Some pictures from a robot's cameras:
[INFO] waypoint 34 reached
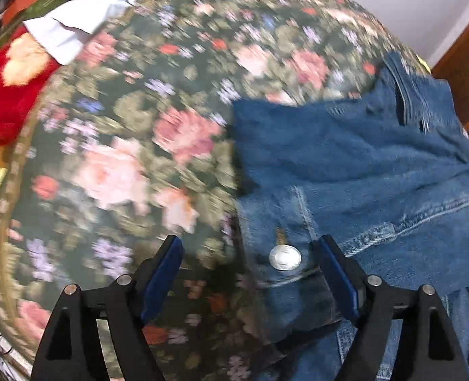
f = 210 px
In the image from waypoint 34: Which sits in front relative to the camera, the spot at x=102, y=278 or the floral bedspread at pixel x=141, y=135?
The spot at x=102, y=278.
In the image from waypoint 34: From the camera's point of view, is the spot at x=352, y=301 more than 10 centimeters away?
No.
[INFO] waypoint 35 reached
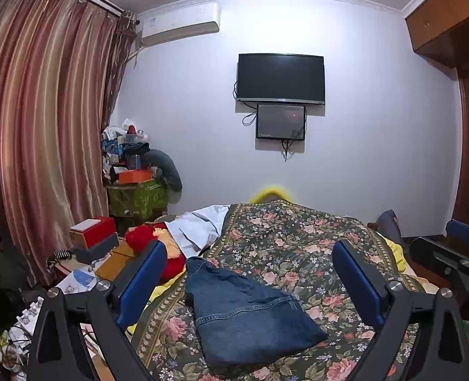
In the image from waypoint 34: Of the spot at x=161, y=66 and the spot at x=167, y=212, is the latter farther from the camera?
No.
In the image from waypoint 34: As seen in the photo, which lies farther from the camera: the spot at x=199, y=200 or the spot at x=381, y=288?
The spot at x=199, y=200.
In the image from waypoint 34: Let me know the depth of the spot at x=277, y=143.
15.7 centimeters.
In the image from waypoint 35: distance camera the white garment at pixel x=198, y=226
90.7 centimeters.
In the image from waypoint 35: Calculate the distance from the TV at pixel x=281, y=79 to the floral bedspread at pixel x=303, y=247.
141.1 centimeters.
